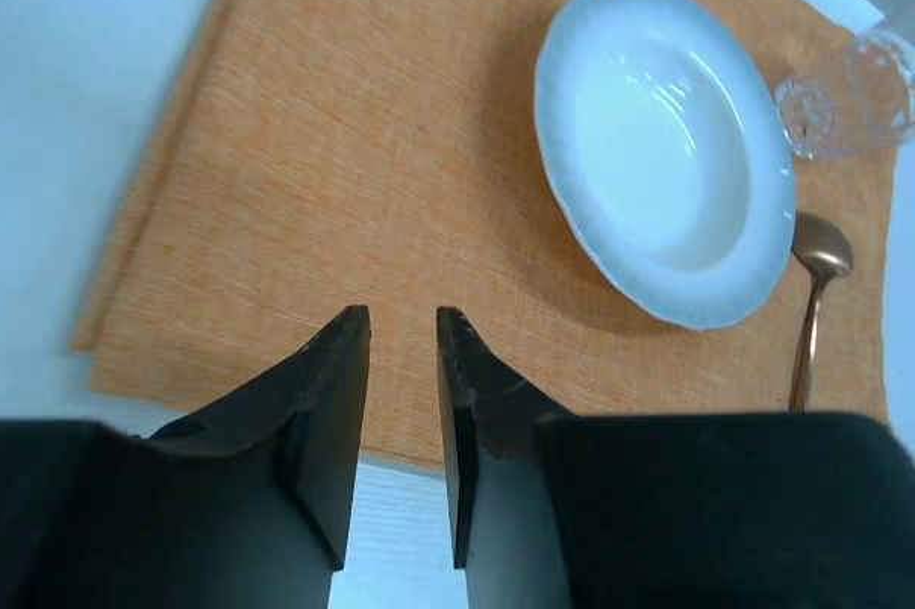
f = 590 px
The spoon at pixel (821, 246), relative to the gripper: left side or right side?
Compared with the jaws, the spoon at pixel (821, 246) is off to the right.
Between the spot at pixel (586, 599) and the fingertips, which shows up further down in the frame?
The spot at pixel (586, 599) is further down in the frame.
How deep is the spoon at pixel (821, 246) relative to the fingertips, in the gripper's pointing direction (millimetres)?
The forward distance from the fingertips along the approach axis to the spoon at pixel (821, 246) is 151 millimetres.
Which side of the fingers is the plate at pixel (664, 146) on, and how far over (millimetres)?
To be in line with the plate at pixel (664, 146), the fingertips should slide 135 millimetres to the right.
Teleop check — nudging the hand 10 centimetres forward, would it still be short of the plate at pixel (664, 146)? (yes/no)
yes
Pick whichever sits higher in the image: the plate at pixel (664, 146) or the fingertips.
The plate at pixel (664, 146) is higher in the image.
